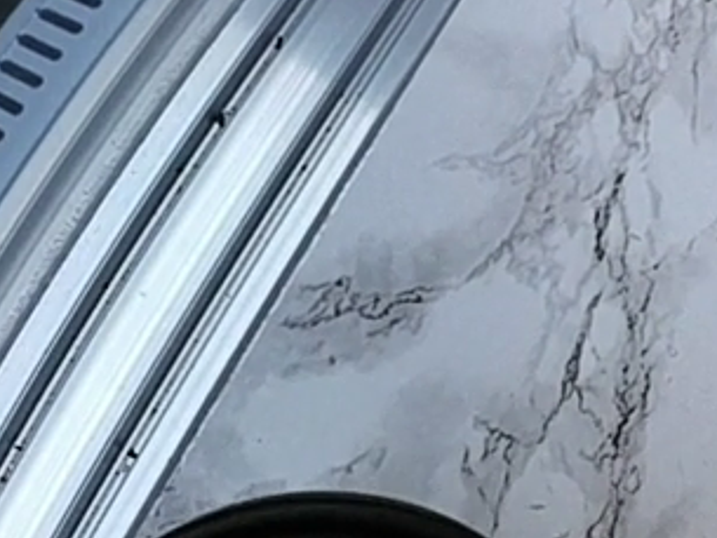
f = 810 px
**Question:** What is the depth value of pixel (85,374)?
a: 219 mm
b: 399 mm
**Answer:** a

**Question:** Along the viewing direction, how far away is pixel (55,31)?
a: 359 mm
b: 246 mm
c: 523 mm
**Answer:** b

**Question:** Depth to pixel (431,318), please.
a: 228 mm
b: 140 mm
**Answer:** a

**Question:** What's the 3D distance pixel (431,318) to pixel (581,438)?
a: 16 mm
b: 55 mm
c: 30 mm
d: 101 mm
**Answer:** b

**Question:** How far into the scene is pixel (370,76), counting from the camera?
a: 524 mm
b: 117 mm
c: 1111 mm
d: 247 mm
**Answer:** d

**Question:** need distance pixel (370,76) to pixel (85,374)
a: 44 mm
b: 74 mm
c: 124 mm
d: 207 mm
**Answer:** c

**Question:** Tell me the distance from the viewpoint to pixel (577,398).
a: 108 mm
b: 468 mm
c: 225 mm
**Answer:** c

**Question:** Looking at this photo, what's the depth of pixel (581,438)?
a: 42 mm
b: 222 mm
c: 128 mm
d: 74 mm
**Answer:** b

